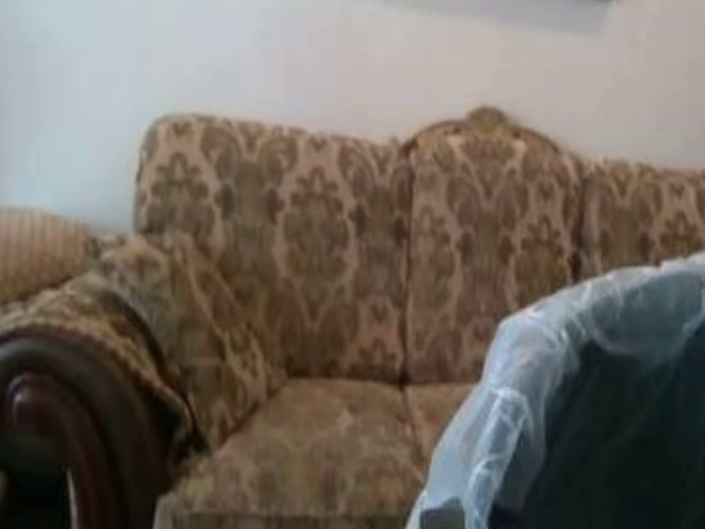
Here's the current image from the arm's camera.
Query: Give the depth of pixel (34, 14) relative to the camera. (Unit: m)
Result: 2.03 m
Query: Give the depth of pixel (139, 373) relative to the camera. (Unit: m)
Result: 1.28 m
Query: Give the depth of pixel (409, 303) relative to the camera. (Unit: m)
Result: 1.81 m
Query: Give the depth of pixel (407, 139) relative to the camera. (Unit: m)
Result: 2.09 m
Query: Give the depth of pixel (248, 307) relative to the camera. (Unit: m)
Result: 1.77 m
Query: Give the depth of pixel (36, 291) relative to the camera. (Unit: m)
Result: 1.62 m
